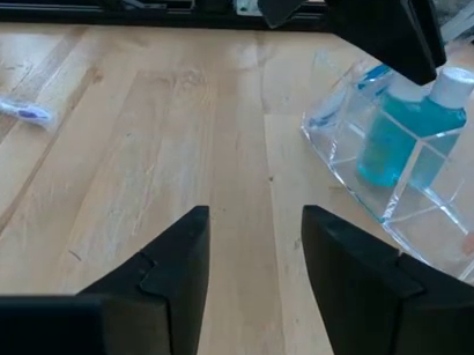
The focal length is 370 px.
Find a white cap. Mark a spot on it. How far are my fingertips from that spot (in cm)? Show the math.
Where the fingertips would meet: at (255, 219), depth ≈ 10.9 cm
White cap: at (454, 83), depth ≈ 23.3 cm
Forward = object depth − fingertip depth = 23.3 − 10.9 = 12.4 cm
Right of the fingertips ≈ 13.8 cm
Down from the fingertips ≈ -6.4 cm
Total distance = √(forward² + right² + down²) = √(12.4² + 13.8² + (-6.4)²) = 19.6 cm
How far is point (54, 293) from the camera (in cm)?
22.2
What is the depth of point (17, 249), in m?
0.244
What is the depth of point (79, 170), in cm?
30.2
